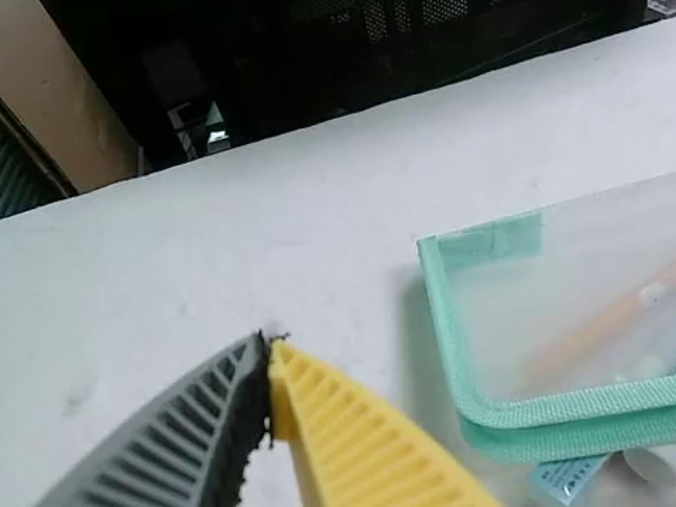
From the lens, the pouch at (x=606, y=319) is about 27.9 centimetres away.
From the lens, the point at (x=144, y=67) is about 167.1 centimetres away.
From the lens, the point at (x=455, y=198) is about 36.9 centimetres away.
